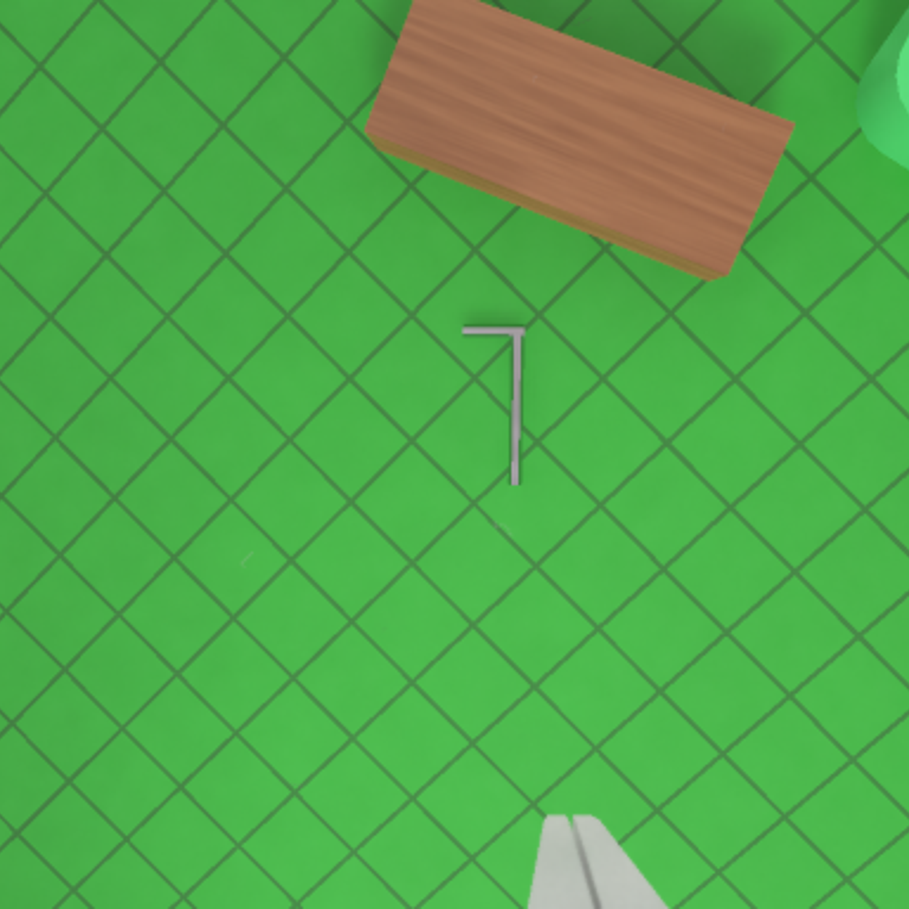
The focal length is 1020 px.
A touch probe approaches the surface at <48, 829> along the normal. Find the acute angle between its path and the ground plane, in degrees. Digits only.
90
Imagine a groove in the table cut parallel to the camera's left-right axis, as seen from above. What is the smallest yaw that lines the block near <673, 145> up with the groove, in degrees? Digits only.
22
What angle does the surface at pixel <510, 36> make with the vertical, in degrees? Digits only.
90
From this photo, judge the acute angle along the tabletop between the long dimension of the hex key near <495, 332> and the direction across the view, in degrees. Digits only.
89
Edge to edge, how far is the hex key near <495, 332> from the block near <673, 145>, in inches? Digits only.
1.3
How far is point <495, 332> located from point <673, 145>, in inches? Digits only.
3.0
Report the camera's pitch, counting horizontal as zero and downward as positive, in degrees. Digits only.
83
